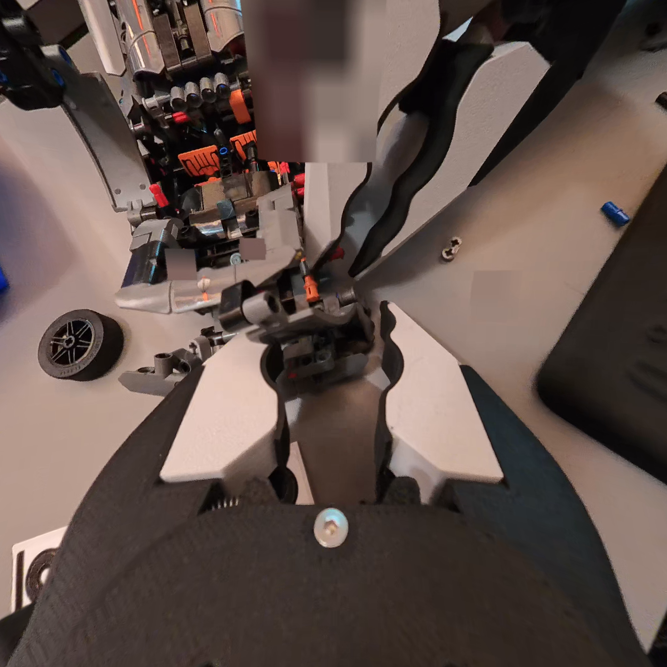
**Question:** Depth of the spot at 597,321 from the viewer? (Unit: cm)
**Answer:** 13.3 cm.

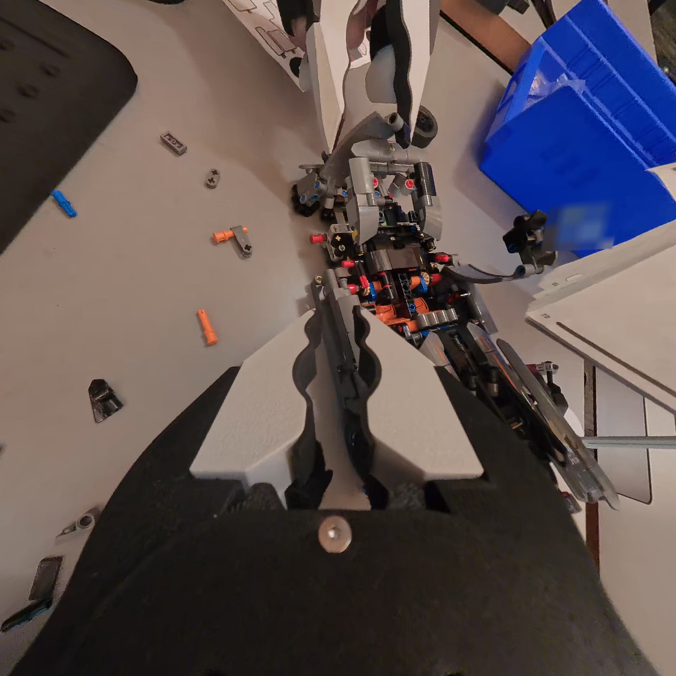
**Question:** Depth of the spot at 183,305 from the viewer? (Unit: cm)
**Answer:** 19.1 cm.

